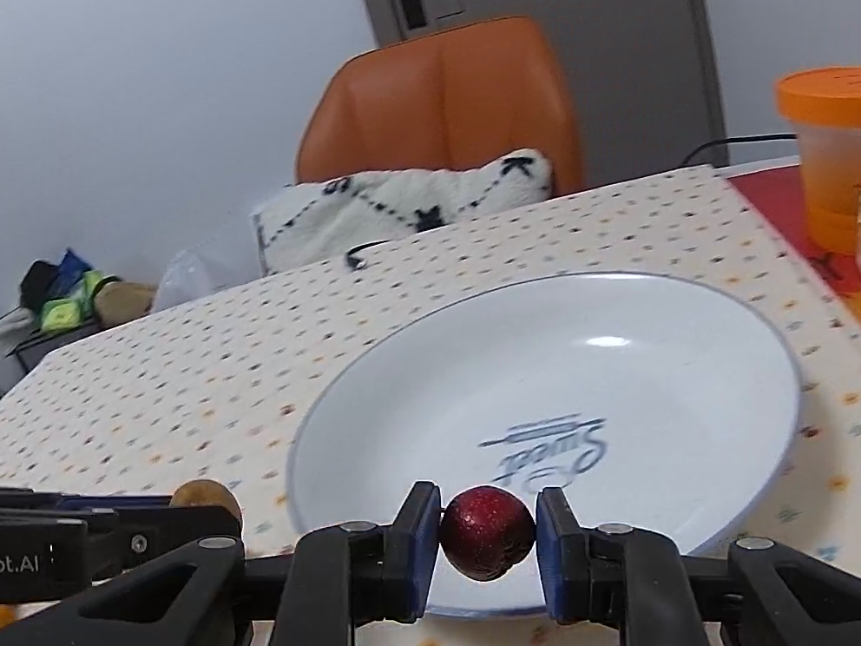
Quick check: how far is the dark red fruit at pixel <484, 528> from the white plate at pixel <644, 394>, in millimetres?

178 millimetres

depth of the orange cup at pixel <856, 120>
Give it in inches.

12.2 inches

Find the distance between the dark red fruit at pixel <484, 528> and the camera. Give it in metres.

0.122 metres

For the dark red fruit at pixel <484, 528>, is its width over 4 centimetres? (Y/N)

N

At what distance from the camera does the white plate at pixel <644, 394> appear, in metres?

0.285 metres

